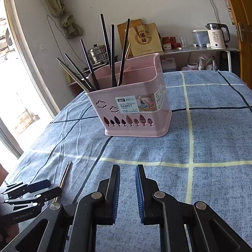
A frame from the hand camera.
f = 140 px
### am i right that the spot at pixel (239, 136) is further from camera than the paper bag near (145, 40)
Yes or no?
no

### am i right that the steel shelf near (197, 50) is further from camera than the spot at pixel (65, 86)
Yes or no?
no

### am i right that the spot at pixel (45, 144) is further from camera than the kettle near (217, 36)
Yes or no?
no

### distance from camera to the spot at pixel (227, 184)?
It's about 127 mm away.

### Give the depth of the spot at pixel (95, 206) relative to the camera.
Its depth is about 65 mm.

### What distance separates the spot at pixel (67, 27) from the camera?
Somewhere near 1330 mm.

